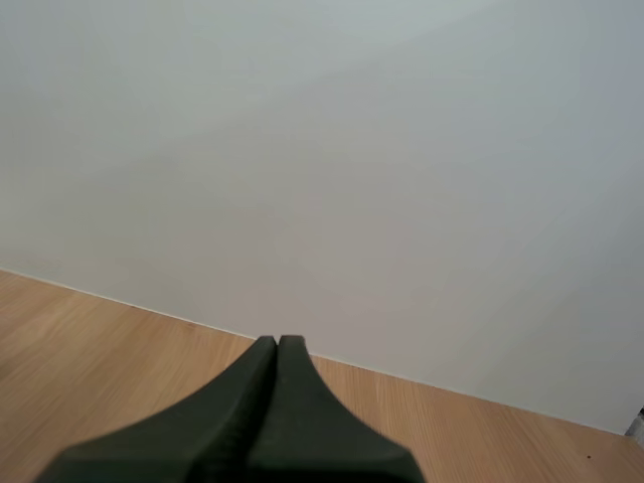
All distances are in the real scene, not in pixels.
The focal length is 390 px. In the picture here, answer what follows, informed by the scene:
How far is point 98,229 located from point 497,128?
41.1 cm

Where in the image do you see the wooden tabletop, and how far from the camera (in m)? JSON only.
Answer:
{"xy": [102, 343], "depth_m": 0.367}

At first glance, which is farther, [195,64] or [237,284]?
[237,284]

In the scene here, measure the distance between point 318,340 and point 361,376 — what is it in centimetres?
6.3

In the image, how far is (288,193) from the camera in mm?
385

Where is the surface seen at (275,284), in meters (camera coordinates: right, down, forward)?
(-0.053, 0.042, 0.420)

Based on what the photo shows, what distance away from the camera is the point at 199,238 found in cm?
40.6

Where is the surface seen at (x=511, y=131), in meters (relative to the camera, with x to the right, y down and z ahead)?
(0.173, -0.106, 0.357)

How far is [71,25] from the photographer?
341 millimetres

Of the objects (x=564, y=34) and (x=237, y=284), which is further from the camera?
(x=237, y=284)

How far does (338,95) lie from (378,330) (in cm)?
25.0

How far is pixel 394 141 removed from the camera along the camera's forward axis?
36.4 centimetres

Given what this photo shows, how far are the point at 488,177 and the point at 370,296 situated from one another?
6.62 inches

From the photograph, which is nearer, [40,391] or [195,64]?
[40,391]

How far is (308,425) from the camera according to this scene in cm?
6.3

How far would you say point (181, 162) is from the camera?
1.244 feet

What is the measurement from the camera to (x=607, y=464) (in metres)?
0.41

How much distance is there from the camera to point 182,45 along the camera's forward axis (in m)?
0.34
